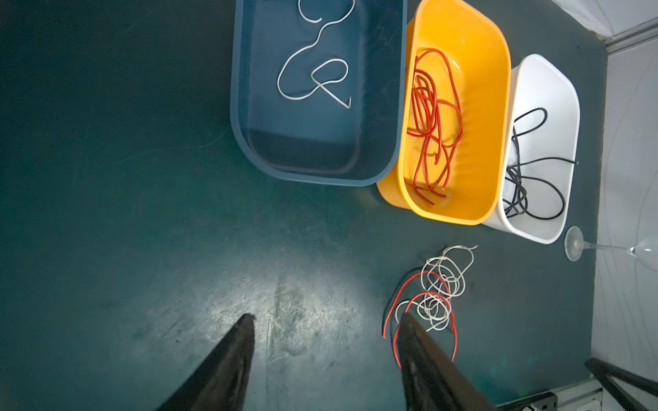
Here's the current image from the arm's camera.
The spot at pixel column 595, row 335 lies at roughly 0.522 m from the camera.
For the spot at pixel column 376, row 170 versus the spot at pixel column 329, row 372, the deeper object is the spot at pixel column 329, row 372.
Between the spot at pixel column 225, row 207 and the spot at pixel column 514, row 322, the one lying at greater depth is the spot at pixel column 514, row 322.
